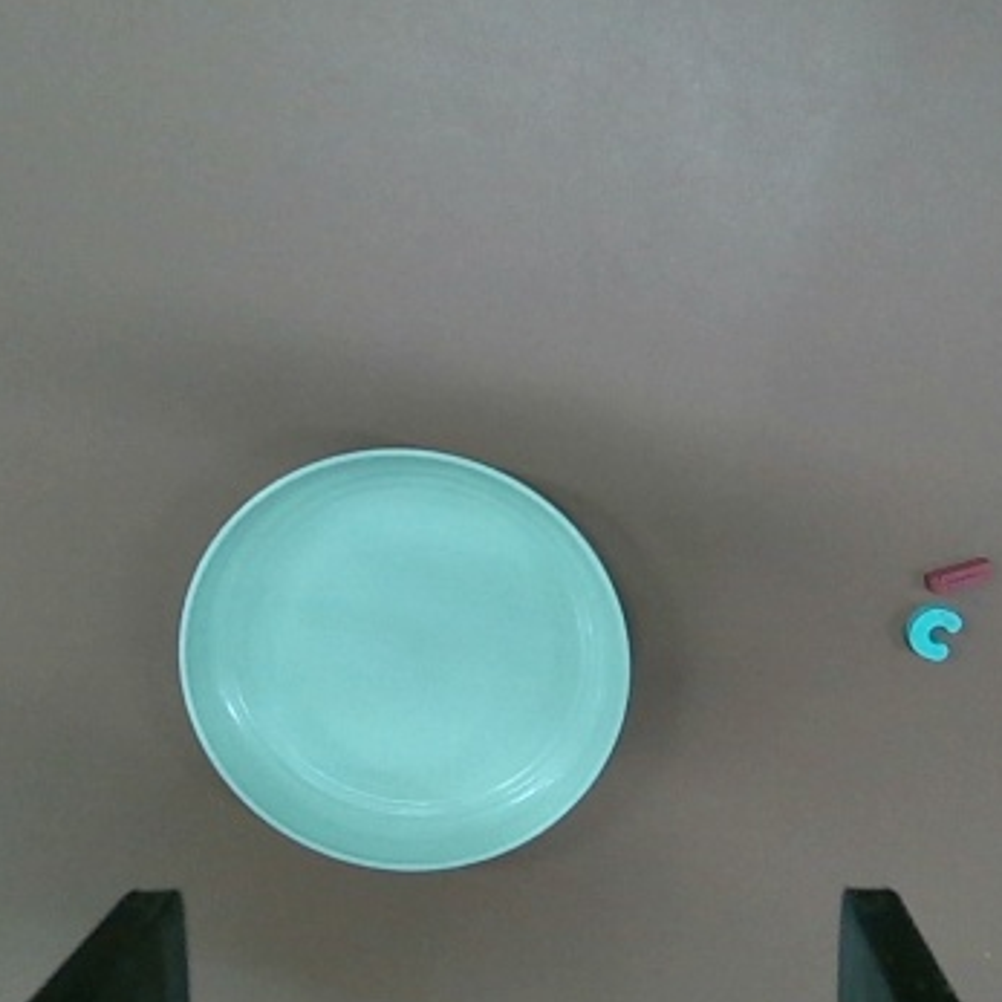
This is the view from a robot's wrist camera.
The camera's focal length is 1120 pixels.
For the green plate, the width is 197mm.
